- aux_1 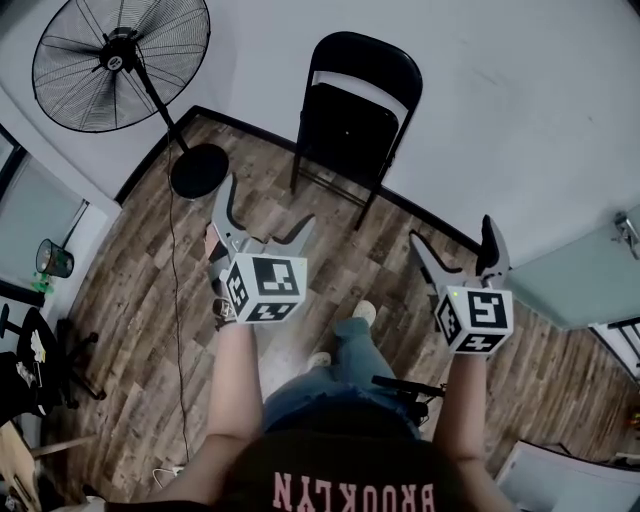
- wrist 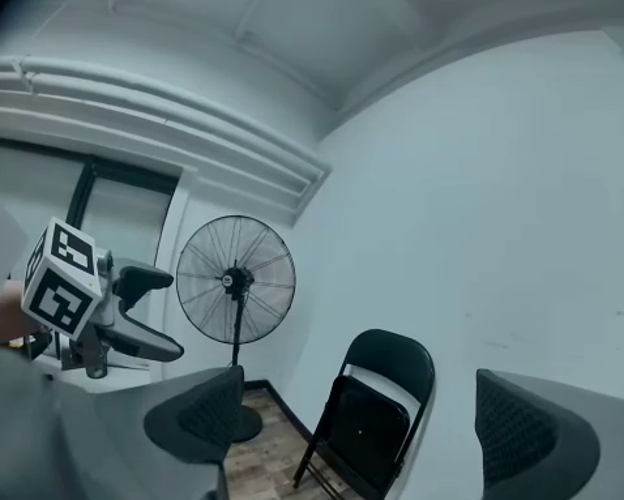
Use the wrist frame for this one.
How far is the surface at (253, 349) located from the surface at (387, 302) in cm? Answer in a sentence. The real-world distance between the surface at (253, 349) and the surface at (387, 302) is approximately 134.1cm.
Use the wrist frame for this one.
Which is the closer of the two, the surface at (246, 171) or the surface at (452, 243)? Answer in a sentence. Out of the surface at (246, 171) and the surface at (452, 243), closest to the camera is the surface at (452, 243).
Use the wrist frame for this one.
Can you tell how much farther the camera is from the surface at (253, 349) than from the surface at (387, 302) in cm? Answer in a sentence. Measured from the camera, the surface at (253, 349) sits behind the surface at (387, 302) by 80.8cm.
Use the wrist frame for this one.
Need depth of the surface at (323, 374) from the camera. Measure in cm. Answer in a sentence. From where the picture was taken, the surface at (323, 374) is about 103.9cm away.
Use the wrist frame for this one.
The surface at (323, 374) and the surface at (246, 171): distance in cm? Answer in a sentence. The distance separating the surface at (323, 374) and the surface at (246, 171) is roughly 170.7cm.
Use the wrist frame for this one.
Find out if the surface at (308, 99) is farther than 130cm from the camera Yep.
